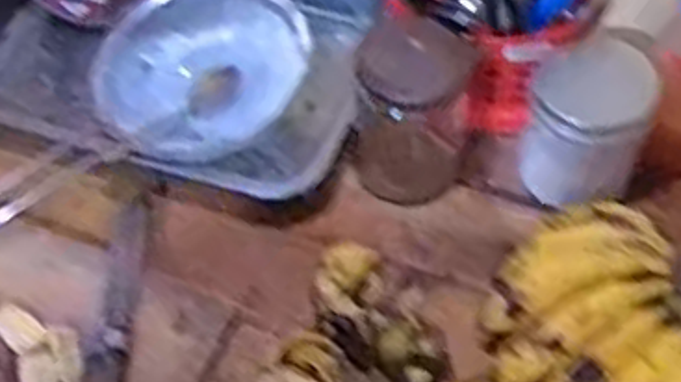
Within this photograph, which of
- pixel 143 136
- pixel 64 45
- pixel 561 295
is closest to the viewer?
pixel 561 295

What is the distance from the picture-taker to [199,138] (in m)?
0.85

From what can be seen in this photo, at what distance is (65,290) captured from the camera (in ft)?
2.54

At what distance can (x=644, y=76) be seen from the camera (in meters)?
0.78

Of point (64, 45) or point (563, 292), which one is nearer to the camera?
point (563, 292)

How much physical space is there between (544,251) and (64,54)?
1.490 ft

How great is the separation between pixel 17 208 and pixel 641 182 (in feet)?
1.55

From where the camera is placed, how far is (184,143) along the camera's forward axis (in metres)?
0.84

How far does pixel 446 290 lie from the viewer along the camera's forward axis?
2.693ft

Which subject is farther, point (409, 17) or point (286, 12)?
point (286, 12)

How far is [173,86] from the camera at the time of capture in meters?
0.89

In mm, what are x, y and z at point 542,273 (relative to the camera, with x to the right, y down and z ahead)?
(140, 57, 756)

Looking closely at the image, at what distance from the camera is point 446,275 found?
0.82 m

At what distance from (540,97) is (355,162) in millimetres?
148

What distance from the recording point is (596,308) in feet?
2.35

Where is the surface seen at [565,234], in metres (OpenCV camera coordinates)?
(0.156, 0.030, 0.756)

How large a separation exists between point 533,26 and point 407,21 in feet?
0.31

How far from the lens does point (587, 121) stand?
80.4 cm

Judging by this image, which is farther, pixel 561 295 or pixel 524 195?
pixel 524 195

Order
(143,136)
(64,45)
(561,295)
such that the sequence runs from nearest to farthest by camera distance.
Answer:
(561,295), (143,136), (64,45)

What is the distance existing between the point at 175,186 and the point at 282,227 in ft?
0.30

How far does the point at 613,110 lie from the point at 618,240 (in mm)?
107

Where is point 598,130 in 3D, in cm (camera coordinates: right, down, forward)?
(19.1, -4.5, 80.2)
